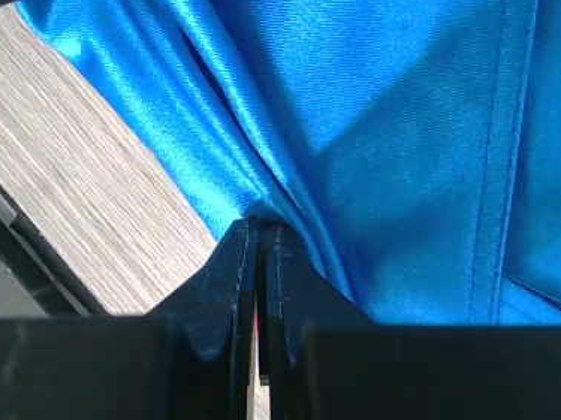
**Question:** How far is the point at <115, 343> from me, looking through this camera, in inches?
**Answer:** 1.6

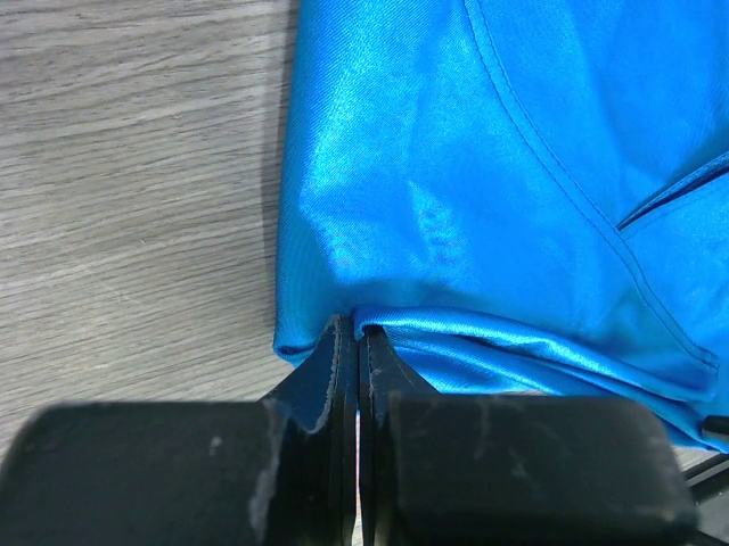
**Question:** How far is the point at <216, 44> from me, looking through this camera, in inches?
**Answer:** 4.8

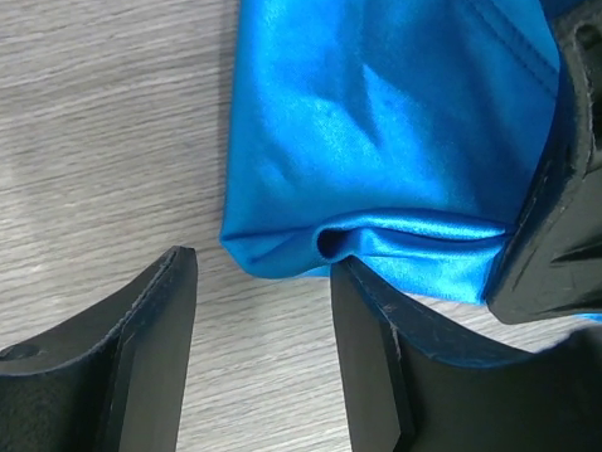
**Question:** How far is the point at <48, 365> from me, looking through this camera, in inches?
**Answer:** 2.5

